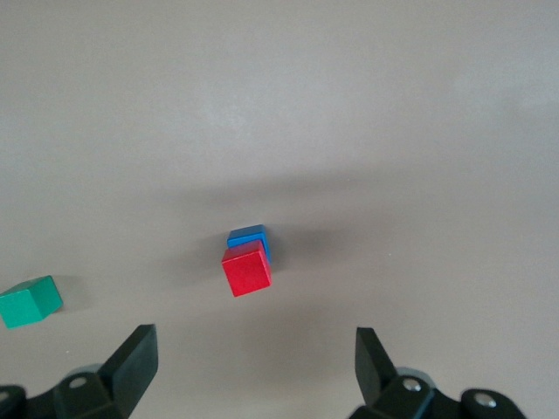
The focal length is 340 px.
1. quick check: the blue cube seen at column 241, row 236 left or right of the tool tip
left
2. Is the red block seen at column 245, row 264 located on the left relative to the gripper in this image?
Yes
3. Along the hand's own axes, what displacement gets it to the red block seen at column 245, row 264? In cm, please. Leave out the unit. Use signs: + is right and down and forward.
[-3.0, 3.1, 23.8]
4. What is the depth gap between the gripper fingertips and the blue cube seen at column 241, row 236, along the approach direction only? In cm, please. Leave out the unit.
29.4
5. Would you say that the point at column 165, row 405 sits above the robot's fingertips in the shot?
No
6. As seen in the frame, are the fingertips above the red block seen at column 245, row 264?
No
